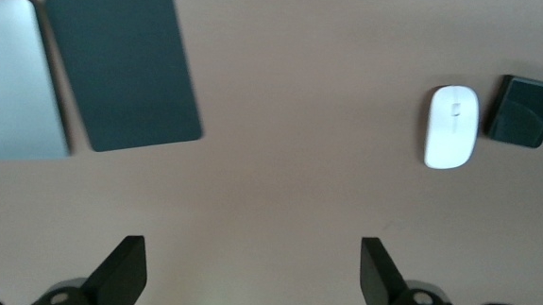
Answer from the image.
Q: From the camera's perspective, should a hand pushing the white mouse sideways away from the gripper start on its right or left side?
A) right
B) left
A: B
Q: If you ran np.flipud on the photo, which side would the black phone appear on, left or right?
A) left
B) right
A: B
